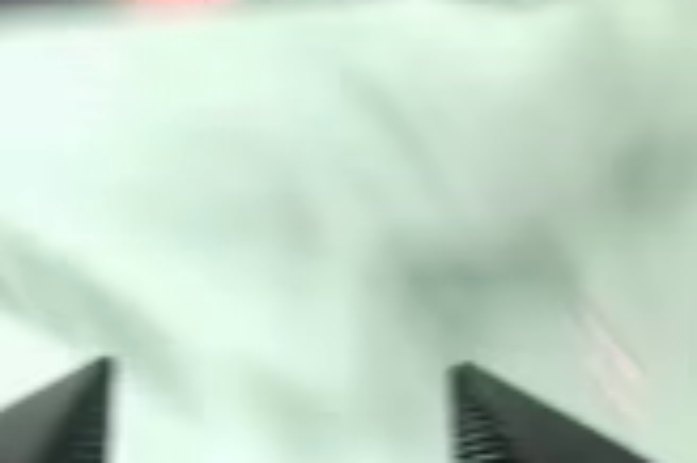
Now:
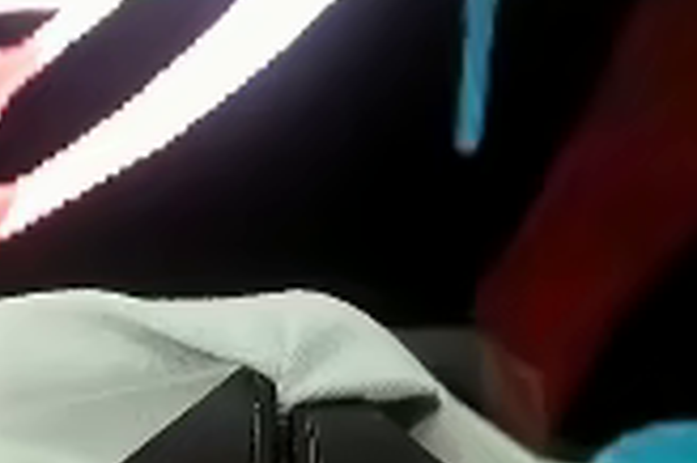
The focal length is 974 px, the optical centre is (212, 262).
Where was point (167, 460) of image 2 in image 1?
on the gripper
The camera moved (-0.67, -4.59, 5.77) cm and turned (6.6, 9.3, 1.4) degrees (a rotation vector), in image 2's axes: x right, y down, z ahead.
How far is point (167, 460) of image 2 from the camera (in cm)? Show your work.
In image 1: it moves with the camera, so can't triangulate
Depth ~ 12.8 cm
